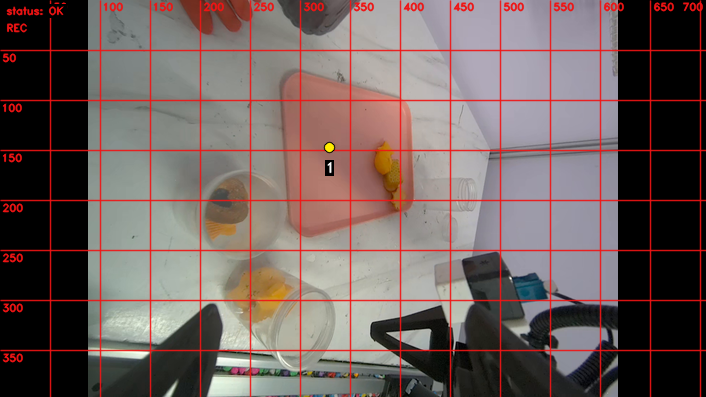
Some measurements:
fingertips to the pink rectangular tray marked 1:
31.1 cm
